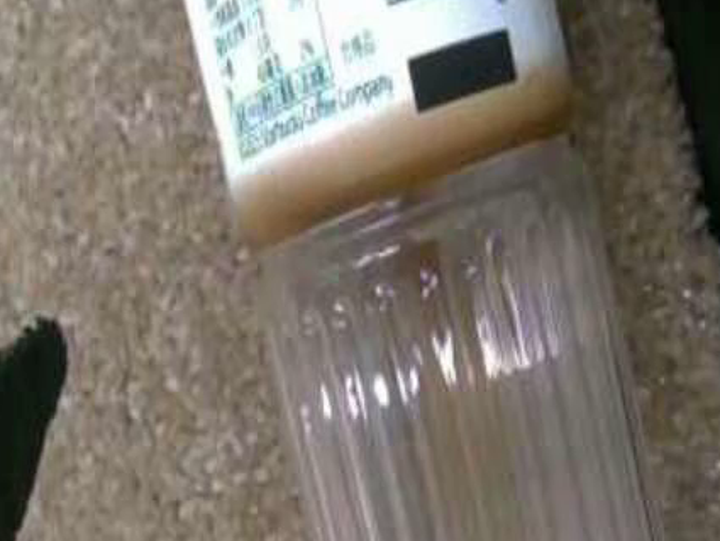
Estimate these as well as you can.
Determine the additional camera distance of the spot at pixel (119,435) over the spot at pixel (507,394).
by 48 mm
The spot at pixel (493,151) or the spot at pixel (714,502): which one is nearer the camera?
The spot at pixel (493,151) is closer.
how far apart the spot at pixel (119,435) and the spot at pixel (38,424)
Just about 46 mm.
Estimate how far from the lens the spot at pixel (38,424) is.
Looks like 120 mm.
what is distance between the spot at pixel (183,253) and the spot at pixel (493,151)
Looks like 75 mm.
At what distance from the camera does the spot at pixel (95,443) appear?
The spot at pixel (95,443) sits about 166 mm away.
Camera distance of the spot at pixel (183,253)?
Maybe 163 mm.
